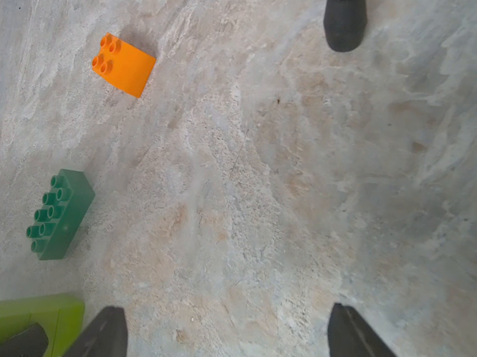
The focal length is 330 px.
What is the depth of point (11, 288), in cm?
32.8
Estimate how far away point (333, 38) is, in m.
0.153
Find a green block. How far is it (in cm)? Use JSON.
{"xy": [35, 321], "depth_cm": 22.4}
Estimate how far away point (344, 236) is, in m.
0.145
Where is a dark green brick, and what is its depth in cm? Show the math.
Pixel: (59, 215)
Edges: (41, 206), (80, 225)
Size in the image = sqrt((80 - 41)^2 + (225 - 206)^2) = 43 px
Real size: about 3.5 cm
Distance = focal length * real size / size in the image = 330 * 3.5 / 43 = 26.9 cm
